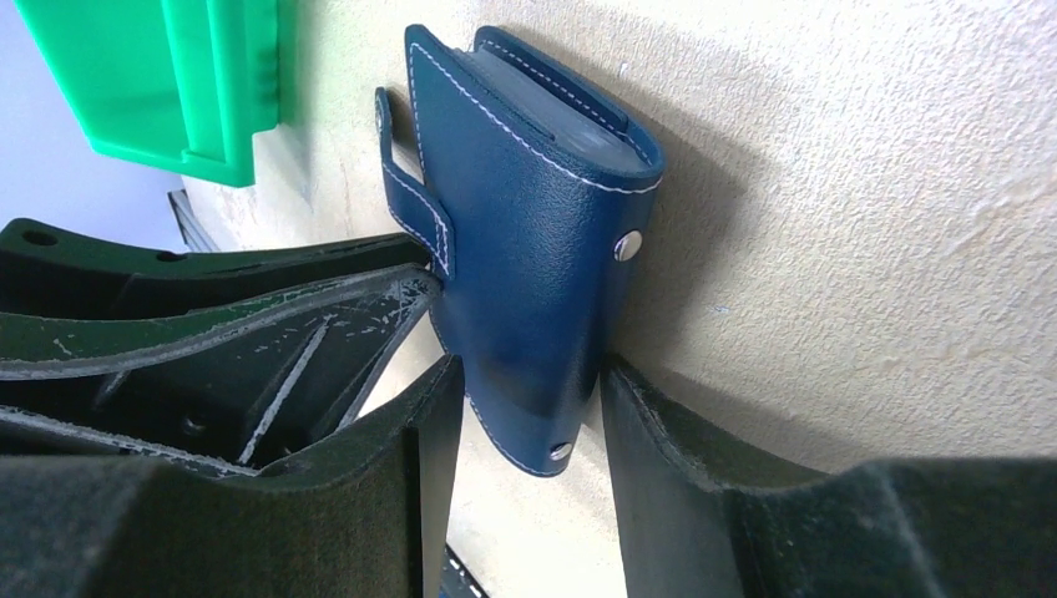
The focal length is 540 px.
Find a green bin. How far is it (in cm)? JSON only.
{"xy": [200, 50], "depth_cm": 20.5}
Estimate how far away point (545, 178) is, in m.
0.102
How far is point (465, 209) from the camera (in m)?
0.133
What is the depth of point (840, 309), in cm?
9.8
